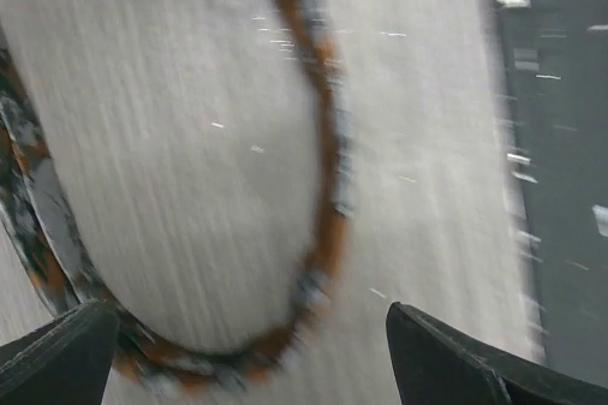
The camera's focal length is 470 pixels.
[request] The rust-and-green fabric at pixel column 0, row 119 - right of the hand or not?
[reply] No.
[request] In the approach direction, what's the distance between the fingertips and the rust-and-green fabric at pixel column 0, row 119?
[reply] 8.9 centimetres.
